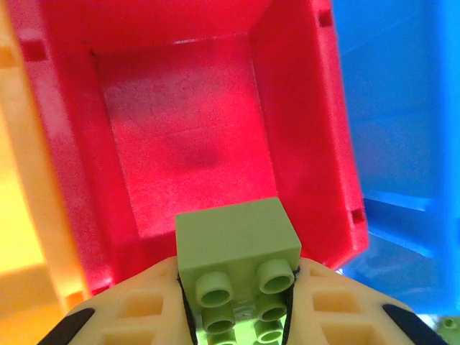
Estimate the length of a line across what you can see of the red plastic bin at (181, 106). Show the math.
Actual span ≈ 11.9 cm
Edges: (49, 146), (345, 114)
Span in pixels = √((345 - 49)² + (146 - 114)²) = 298 px
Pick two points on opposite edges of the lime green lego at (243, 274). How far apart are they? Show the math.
Actual span ≈ 3.1 cm
Edges: (182, 286), (298, 265)
Span in pixels = √((298 - 182)² + (286 - 265)²) = 118 px
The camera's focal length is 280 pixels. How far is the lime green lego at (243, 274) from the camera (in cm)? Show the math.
Distance from the camera = focal length × actual span / span in pixels = 280 × 3.1 / 118 = 7.4 cm
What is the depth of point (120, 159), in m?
0.172
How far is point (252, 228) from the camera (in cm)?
7.7
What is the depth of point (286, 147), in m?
0.170
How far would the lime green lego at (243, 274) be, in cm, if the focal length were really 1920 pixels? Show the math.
Distance from the camera = focal length × actual span / span in pixels = 1920 × 3.1 / 118 = 50.4 cm
